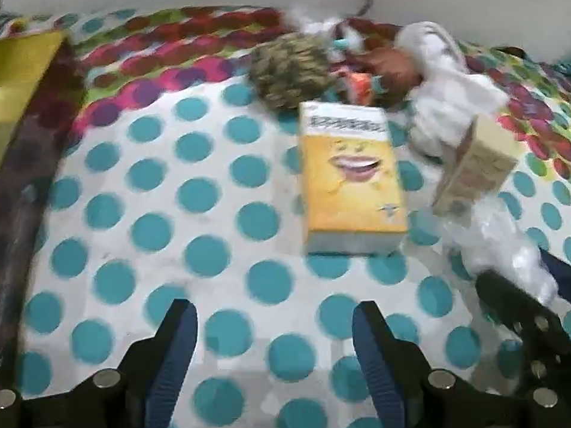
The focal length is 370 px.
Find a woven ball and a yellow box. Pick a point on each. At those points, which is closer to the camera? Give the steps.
Woven ball: pixel (287, 67), depth ≈ 21.0 cm
Yellow box: pixel (354, 210), depth ≈ 17.6 cm
Depths: 17.6 < 21.0
Closer: yellow box
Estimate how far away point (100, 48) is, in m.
0.272
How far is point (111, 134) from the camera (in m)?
0.225
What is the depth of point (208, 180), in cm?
21.3
